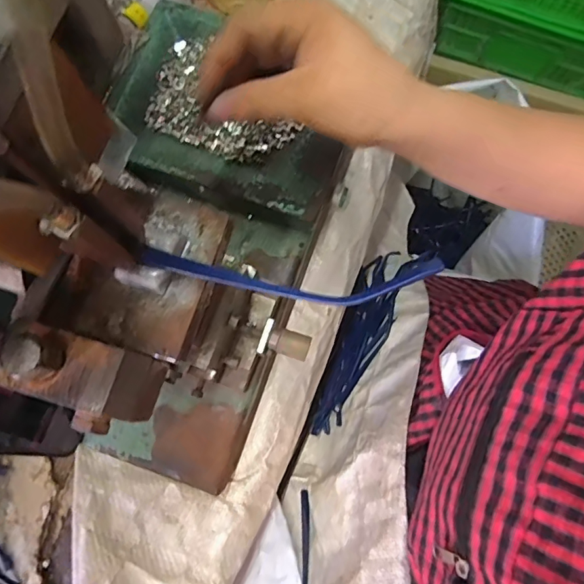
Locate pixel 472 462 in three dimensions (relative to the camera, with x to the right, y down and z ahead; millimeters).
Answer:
(107, 101, 280)

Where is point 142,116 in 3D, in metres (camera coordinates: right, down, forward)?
(-0.131, -0.153, 0.408)

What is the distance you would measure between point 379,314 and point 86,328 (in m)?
0.417

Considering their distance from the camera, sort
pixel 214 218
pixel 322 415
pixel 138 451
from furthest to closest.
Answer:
pixel 322 415 → pixel 138 451 → pixel 214 218

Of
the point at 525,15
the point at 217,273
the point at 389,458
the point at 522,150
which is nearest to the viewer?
the point at 217,273

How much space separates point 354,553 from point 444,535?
172mm

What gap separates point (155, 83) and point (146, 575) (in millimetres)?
413

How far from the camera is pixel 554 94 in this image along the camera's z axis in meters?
1.278

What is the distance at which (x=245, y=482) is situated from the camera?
0.406m

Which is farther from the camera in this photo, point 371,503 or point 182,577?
point 371,503

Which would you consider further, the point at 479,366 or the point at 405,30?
the point at 405,30

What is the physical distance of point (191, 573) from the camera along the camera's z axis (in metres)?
0.382

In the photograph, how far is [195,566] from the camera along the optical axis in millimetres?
384

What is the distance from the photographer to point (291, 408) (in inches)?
16.70

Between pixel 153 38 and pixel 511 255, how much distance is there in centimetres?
66.3

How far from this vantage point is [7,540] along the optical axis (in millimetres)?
399

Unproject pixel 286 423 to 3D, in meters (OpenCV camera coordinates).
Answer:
(-0.005, 0.117, 0.422)

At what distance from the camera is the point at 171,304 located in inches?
9.13

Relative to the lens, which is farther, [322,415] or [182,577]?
[322,415]

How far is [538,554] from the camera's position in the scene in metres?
0.225

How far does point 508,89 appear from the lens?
770mm

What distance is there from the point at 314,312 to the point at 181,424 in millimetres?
155

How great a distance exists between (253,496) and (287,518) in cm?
11.1
